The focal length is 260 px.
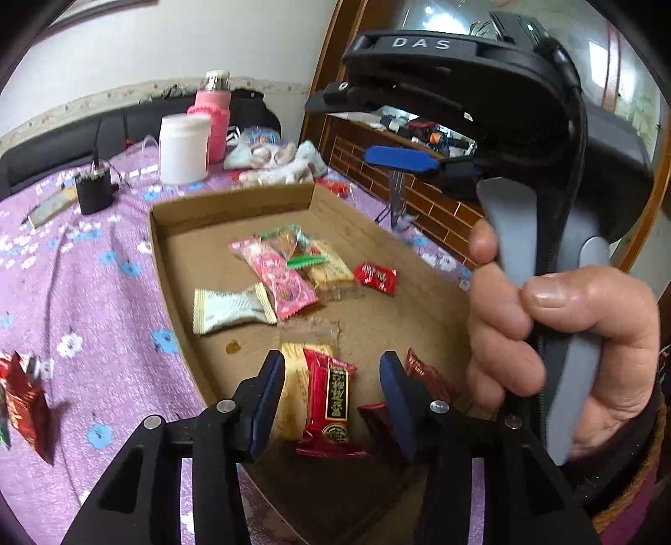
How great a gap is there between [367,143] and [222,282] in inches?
41.10

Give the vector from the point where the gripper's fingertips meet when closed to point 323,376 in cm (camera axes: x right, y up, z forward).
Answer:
(-0.4, -1.3, 0.4)

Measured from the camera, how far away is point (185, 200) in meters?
0.216

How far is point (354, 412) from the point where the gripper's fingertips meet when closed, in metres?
0.046

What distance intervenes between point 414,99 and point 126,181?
44.6 cm

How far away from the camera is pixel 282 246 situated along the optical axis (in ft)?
0.713

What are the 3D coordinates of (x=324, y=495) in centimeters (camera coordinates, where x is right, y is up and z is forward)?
(-0.4, -11.0, 10.5)

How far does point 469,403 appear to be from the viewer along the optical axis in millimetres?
167

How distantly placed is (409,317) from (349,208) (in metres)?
0.142

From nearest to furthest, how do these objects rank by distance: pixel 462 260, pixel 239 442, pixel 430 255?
pixel 239 442, pixel 430 255, pixel 462 260

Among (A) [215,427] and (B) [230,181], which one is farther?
(B) [230,181]

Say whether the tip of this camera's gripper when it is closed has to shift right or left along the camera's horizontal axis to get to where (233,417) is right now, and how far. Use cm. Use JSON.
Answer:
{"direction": "left", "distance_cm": 3.1}

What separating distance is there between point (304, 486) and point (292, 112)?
1904 millimetres

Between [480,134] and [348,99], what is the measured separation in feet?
0.222

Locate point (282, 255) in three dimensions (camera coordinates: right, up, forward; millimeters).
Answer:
(-41, 28, 211)

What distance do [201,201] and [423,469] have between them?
0.297 m

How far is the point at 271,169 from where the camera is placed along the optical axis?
1.216ft

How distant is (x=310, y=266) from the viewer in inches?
8.42

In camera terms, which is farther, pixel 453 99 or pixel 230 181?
pixel 230 181

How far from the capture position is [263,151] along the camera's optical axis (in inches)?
14.83

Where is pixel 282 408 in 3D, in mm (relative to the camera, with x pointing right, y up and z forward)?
(-28, -66, 131)

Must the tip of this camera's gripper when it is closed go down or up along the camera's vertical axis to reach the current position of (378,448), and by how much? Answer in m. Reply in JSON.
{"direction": "down", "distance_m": 0.060}

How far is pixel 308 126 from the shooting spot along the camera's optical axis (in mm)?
1368

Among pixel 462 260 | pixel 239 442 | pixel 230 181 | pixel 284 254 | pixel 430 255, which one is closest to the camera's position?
pixel 239 442

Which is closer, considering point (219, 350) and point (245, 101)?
point (219, 350)

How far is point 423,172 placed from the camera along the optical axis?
0.513 feet

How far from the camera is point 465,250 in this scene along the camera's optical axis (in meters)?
0.798
